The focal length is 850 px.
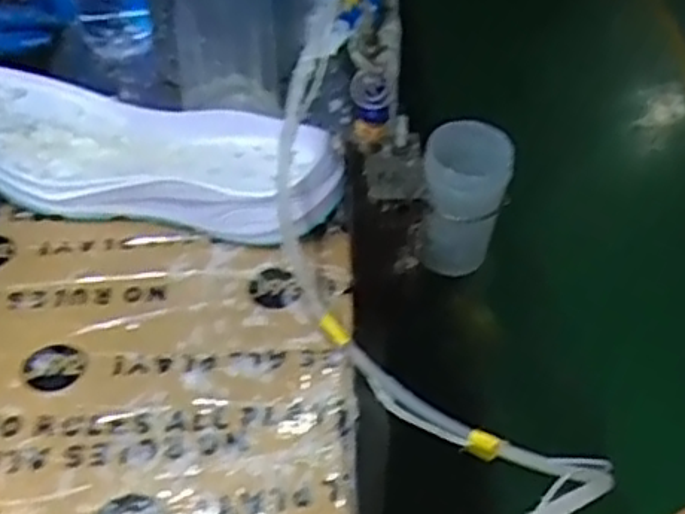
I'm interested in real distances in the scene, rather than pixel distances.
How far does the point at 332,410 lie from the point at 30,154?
0.281 meters

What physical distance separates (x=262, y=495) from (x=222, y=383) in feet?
0.250

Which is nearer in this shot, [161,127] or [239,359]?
[239,359]

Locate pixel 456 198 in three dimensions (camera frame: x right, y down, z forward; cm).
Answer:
(9.8, -5.0, 72.0)

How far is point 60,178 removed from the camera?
563 millimetres

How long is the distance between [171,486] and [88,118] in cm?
29.9

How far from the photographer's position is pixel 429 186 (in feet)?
2.350

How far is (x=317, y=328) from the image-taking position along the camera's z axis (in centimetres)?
50.2

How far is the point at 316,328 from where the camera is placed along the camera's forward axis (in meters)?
0.503

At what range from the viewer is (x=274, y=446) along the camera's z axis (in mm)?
448

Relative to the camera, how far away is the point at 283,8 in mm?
669

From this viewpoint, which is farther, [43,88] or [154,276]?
[43,88]

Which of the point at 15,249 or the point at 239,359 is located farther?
the point at 15,249

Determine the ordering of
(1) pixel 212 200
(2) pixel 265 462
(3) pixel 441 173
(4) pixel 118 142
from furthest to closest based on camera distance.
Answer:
(3) pixel 441 173, (4) pixel 118 142, (1) pixel 212 200, (2) pixel 265 462

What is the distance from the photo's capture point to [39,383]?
477 mm

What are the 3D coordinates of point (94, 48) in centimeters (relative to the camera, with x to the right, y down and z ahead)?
(-20.6, -17.4, 72.4)

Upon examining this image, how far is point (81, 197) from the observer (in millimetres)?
560

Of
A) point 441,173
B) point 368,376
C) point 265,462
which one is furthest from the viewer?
point 441,173

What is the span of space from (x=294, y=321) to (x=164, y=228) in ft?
0.376

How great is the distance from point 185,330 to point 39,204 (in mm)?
139

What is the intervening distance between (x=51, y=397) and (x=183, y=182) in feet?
0.497

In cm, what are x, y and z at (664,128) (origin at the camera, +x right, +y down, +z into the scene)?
(90.5, -36.0, 232.0)

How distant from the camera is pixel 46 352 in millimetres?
492
